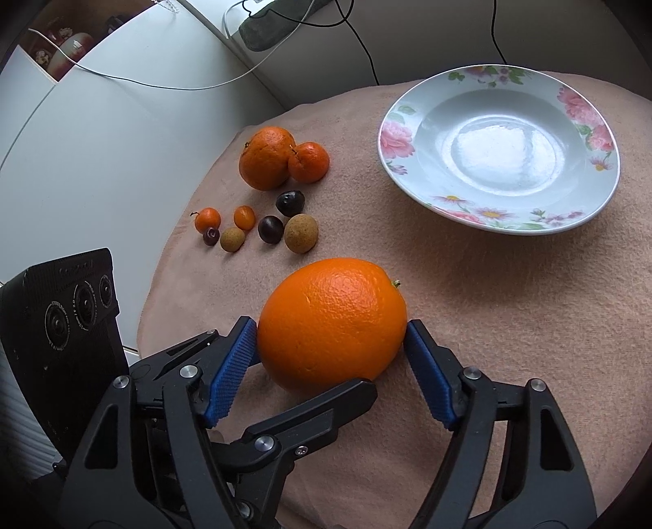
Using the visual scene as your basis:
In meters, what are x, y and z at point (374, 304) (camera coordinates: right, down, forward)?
(0.018, 0.018, 0.096)

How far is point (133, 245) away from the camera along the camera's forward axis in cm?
32.3

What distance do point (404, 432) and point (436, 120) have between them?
0.712ft

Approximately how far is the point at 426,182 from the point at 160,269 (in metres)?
0.408

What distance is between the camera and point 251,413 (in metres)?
0.150

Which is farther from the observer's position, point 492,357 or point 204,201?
point 204,201

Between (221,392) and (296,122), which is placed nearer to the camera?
(221,392)

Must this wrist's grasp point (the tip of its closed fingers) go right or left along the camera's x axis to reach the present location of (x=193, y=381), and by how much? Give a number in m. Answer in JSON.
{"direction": "left", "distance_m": 0.045}

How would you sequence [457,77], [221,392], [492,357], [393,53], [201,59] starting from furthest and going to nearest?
[201,59]
[393,53]
[457,77]
[492,357]
[221,392]

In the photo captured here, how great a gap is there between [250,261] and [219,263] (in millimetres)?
55

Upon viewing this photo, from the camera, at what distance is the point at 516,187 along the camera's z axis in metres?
0.121

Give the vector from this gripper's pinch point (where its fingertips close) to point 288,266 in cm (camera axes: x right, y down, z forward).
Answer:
(-3.2, -2.9, 6.9)

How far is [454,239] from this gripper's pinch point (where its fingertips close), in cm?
8.8

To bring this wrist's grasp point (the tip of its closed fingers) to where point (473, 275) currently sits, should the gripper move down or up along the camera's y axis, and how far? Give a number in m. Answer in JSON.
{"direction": "up", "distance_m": 0.026}

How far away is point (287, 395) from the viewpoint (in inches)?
5.66

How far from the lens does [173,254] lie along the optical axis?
0.352m

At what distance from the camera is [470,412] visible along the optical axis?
0.052 meters

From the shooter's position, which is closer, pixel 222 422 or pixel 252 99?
pixel 222 422

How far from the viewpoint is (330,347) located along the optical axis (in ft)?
0.293

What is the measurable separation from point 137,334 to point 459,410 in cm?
46.4

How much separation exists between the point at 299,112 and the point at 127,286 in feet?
1.297

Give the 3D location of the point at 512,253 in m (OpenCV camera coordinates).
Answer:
(0.101, -0.002, 0.111)

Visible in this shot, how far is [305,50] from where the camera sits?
354 millimetres

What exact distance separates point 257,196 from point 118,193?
0.254m

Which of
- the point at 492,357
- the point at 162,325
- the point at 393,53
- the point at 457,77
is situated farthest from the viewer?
the point at 393,53

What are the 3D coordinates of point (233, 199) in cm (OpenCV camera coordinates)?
(-12.8, -7.8, 31.6)

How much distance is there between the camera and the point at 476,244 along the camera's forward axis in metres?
0.126
